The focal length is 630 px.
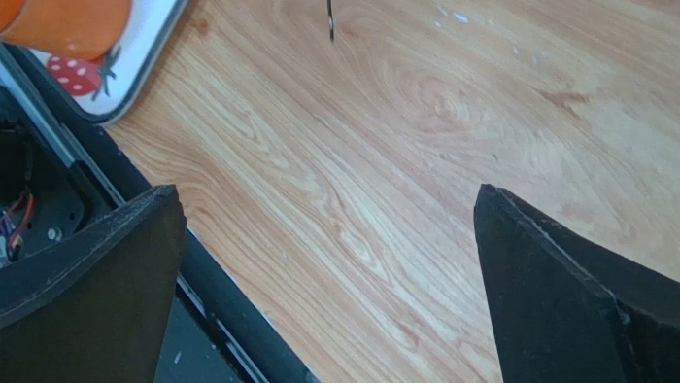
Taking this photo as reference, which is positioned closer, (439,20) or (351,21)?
(439,20)

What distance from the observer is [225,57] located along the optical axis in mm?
428

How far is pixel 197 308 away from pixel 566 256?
0.363 m

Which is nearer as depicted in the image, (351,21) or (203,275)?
(351,21)

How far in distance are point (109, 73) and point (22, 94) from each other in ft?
0.400

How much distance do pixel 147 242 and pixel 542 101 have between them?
238mm

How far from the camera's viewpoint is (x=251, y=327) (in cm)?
40.6

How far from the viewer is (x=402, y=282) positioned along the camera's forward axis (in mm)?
342

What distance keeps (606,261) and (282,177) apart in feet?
1.000

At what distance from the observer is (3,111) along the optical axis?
1.818ft

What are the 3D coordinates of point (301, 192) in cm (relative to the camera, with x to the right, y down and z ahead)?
(-2.3, 0.0, 38.4)

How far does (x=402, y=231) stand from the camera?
0.345m

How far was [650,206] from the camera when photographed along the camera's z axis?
0.280m

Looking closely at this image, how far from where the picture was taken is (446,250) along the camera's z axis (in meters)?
0.331

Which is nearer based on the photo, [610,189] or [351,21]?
[610,189]

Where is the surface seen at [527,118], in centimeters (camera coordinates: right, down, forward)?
(9.4, -3.7, 31.2)

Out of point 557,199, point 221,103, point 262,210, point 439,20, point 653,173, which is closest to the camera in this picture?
point 653,173

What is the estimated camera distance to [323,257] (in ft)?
1.216

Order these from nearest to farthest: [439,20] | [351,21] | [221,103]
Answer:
1. [439,20]
2. [351,21]
3. [221,103]

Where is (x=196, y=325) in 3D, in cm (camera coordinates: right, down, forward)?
(-9.4, 8.6, 41.8)

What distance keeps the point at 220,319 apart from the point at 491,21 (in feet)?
0.832

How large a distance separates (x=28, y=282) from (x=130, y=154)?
40.0 centimetres

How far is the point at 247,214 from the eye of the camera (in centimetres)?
40.4
